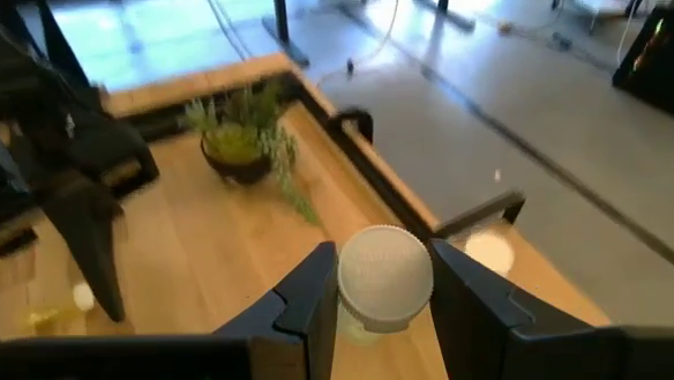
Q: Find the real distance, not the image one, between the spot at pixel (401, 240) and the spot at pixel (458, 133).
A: 2.04 metres
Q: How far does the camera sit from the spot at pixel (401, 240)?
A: 0.10 metres
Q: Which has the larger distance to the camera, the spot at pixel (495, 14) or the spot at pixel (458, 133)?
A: the spot at pixel (495, 14)
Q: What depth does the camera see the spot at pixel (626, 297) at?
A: 1.34 metres
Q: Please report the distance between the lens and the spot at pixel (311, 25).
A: 2.93 metres
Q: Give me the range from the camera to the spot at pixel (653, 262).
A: 1.44 metres
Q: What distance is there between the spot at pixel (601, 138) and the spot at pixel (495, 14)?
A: 1.62 metres
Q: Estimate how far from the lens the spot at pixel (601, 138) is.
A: 1.99 metres
